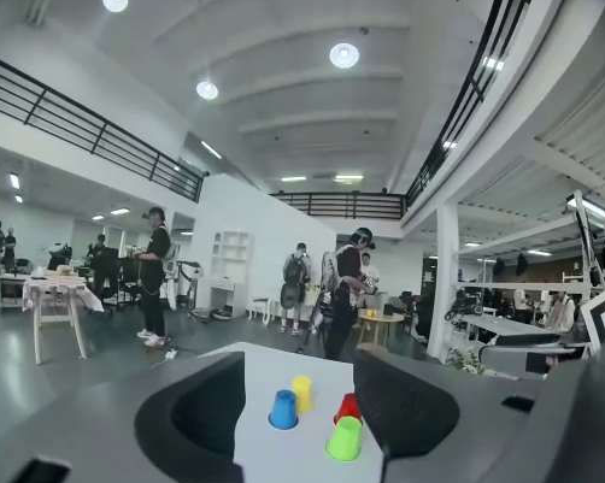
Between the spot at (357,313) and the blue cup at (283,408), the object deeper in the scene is the spot at (357,313).
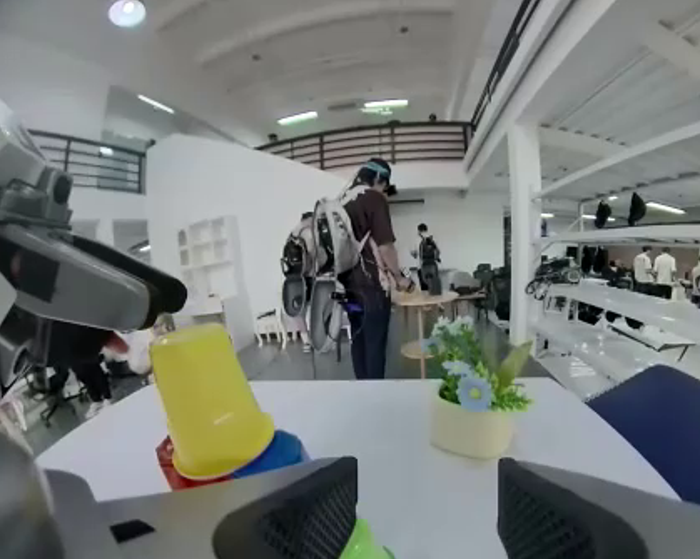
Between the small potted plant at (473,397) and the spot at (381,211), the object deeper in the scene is the spot at (381,211).
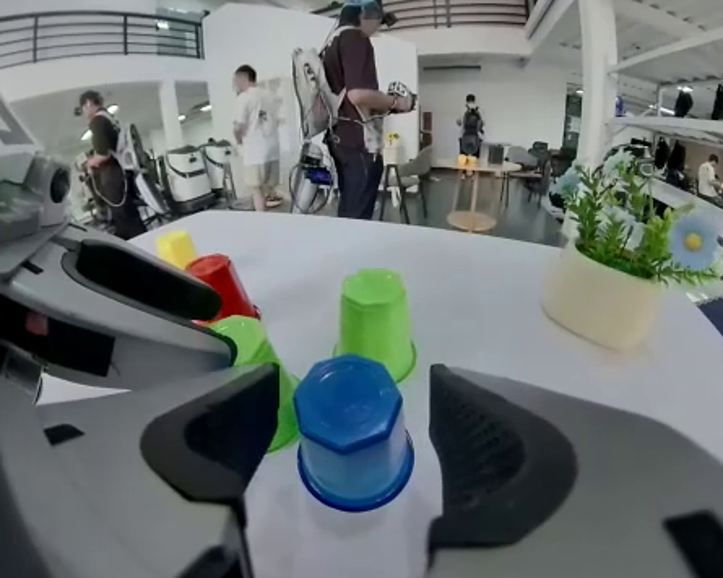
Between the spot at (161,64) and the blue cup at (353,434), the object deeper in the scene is the spot at (161,64).
